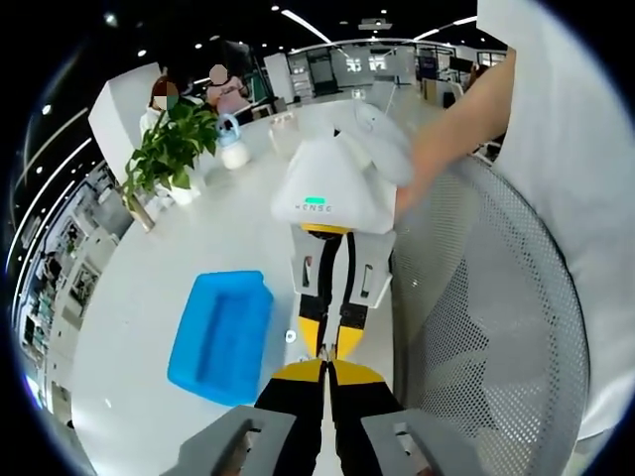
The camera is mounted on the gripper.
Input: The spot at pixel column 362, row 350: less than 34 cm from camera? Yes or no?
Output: Yes
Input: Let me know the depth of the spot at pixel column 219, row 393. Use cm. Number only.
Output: 16.7
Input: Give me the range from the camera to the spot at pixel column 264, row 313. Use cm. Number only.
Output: 25.7
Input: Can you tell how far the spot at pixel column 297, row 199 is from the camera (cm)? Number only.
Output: 10.1
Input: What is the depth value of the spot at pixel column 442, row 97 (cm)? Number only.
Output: 239.6
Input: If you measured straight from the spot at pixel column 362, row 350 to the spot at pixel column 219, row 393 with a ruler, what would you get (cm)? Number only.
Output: 17.0
